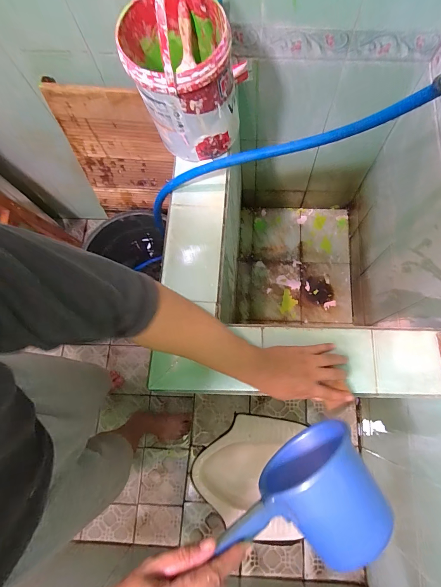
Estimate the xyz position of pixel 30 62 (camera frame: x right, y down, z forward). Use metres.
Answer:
(-0.502, -0.620, 0.914)

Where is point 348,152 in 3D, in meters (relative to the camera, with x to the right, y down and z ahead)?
(0.464, -0.497, 1.076)

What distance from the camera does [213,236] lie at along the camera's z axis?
632mm

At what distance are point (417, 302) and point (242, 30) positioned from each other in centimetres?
76.9

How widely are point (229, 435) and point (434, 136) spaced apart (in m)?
1.09

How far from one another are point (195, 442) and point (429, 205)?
1.04 meters

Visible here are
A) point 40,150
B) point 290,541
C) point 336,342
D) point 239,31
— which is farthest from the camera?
point 40,150

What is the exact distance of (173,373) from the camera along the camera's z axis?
551 millimetres

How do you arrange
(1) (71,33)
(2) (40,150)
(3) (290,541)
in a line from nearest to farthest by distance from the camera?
(1) (71,33) → (3) (290,541) → (2) (40,150)

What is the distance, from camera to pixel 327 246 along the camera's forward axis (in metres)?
1.31

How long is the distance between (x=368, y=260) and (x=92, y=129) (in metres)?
1.00

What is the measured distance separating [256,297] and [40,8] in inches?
39.74

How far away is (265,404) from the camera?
3.591ft

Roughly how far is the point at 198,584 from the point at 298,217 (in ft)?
4.24

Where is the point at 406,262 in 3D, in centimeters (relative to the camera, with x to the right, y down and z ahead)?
(50.5, -8.1, 78.2)

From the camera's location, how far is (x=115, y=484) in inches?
29.52

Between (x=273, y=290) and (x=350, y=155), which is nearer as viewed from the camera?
(x=350, y=155)

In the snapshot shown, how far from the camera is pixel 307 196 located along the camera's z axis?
4.279 ft

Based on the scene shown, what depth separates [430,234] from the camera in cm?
68.7

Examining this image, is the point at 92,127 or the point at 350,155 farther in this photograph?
the point at 350,155

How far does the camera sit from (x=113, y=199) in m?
1.23

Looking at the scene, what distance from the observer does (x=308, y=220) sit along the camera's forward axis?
1.34m

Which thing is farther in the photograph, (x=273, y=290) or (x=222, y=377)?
(x=273, y=290)
